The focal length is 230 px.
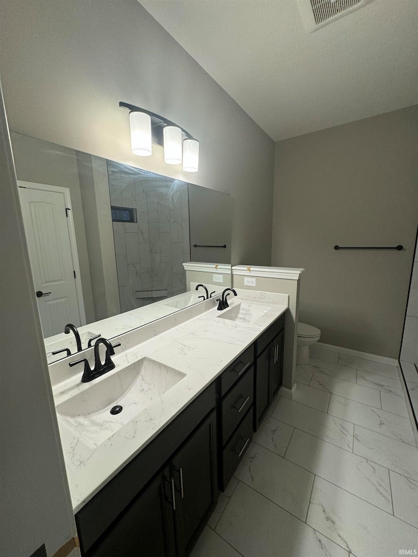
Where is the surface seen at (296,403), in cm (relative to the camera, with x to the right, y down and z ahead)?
(75, 107, 194)

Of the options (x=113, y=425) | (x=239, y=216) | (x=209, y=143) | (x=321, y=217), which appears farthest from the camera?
(x=321, y=217)

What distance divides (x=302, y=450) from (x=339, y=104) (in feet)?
9.08

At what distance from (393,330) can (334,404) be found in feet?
3.58

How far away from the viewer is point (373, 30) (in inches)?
52.2

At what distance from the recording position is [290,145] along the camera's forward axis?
266cm

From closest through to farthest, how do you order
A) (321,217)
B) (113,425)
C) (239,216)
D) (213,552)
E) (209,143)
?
1. (113,425)
2. (213,552)
3. (209,143)
4. (239,216)
5. (321,217)

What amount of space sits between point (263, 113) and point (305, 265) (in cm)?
166

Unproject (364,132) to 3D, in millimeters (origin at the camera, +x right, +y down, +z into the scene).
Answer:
(1540, -1453, 2271)

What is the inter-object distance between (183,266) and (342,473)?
162cm

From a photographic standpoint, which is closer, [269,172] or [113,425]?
[113,425]

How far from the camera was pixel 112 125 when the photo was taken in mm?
1073

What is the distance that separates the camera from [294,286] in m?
1.82

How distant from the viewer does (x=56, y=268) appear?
3.02 feet

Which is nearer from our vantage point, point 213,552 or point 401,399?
point 213,552

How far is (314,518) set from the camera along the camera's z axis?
1.16m

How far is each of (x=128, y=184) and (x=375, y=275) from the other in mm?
2502

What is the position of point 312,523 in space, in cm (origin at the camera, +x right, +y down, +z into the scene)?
(51, 122, 114)

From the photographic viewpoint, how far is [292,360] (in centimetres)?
199

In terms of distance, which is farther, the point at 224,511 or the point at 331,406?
the point at 331,406

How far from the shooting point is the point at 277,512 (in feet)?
3.90

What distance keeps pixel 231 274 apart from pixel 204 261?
0.36 meters

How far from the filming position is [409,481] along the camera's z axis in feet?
4.34
